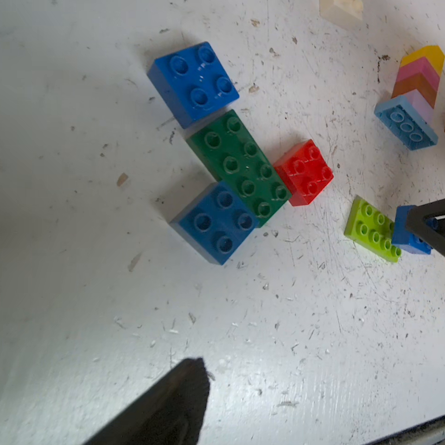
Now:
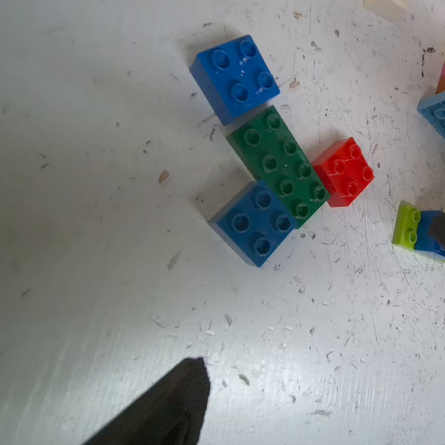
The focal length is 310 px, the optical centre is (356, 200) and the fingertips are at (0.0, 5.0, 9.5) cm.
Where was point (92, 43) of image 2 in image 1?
[44, 47]
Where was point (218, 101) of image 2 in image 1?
[177, 105]
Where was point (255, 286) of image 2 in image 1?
[218, 284]
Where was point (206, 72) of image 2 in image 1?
[164, 76]
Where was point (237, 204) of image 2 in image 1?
[199, 205]
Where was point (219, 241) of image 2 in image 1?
[181, 241]
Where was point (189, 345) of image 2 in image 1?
[152, 344]
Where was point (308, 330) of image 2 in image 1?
[273, 325]
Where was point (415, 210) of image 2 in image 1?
[374, 208]
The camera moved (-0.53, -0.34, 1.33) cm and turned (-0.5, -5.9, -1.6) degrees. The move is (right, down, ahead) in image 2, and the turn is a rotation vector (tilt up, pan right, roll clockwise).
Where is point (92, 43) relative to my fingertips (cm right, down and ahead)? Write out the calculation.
Match in image 1: (44, 47)
Lens distortion: small
Without the rotation = (44, 47) rotated by (0.5, 5.9, 1.6) degrees = (105, 50)
Disparity in x = 105 - 92 = 13 px
Pixels from centre = 105 - 356 = -251 px
Depth = (focal length * move right - pixels from centre * move ahead) / disparity = (310 * (-0.53) - (-251) * 1.33) / 13 = (-164.3 - (-333.83)) / 13 = 169.53 / 13 = 13.0 cm
Right of the camera ~ -11.1 cm
Down from the camera ~ -6.2 cm
Offset = (right, down, depth) - fingertips = (-11.1, -6.2, 13.0) - (0.0, 5.0, 9.5) = (-11.1, -11.2, 3.5) cm
Would the fingertips close on that exact spot? no
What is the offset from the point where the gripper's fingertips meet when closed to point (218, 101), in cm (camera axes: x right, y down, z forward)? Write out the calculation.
Match in image 1: (177, 105)
Lens distortion: small
Without the rotation = (177, 105) rotated by (0.5, 5.9, 1.6) degrees = (219, 103)
Disparity in y = 103 - 101 = 2 px, too small to triangulate
Depth ~ 15.8 cm
Right of the camera ~ -7.0 cm
Down from the camera ~ -4.7 cm
Offset = (right, down, depth) - fingertips = (-7.0, -4.7, 15.8) - (0.0, 5.0, 9.5) = (-7.0, -9.7, 6.3) cm
Would the fingertips close on that exact spot? no
